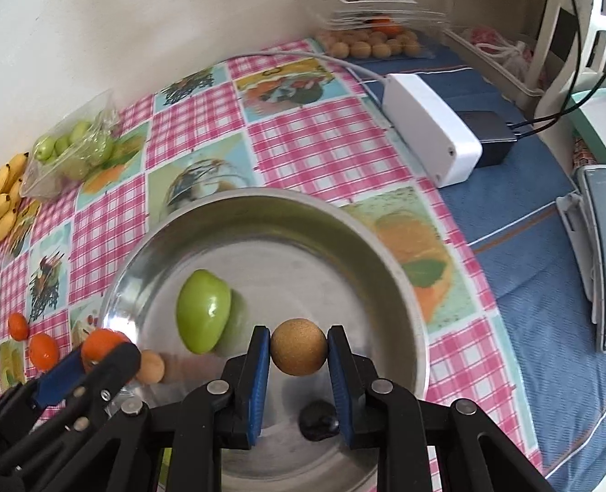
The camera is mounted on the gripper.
What distance separates pixel column 310, row 115 from the camera?
A. 27 centimetres
B. 14 centimetres
A. 27 centimetres
what is distance between pixel column 290, row 476 and pixel column 515, row 238
A. 25 centimetres
B. 17 centimetres
C. 12 centimetres
A. 25 centimetres
Which has the lower depth value, pixel column 372, row 68 or pixel column 515, row 238?
A. pixel column 372, row 68
B. pixel column 515, row 238
B. pixel column 515, row 238
